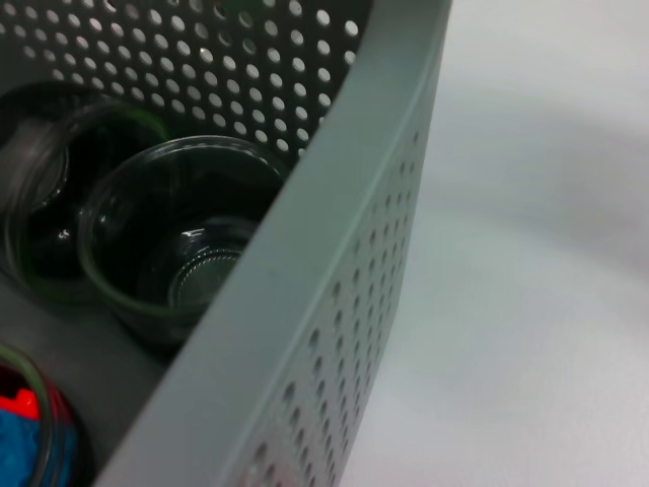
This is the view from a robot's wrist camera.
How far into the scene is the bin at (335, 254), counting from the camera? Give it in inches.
approximately 2.7 inches
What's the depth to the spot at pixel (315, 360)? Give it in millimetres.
approximately 107 millimetres
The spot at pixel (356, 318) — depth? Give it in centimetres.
approximately 13.6 centimetres
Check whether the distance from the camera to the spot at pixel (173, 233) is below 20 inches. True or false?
true
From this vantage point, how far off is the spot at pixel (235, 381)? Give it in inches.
approximately 2.3 inches
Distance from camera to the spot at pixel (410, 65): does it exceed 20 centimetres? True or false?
false
